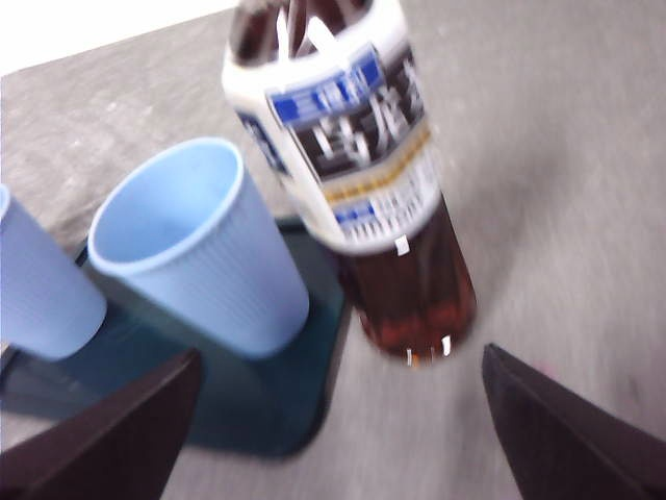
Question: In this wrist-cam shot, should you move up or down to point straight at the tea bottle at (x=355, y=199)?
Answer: up

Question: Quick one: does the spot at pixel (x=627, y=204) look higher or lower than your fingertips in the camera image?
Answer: higher

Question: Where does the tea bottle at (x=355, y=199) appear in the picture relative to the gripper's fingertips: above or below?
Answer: above

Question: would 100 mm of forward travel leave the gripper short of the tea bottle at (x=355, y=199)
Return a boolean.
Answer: false

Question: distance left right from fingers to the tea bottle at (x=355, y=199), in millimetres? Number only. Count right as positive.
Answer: 4

